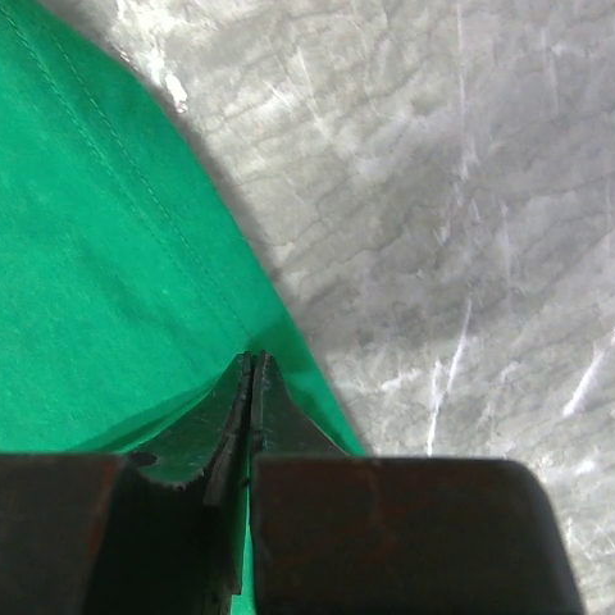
[request] Am I, at my fingertips, closer than 42 mm to the green cloth at <59, 281>?
Options: No | Yes
[reply] No
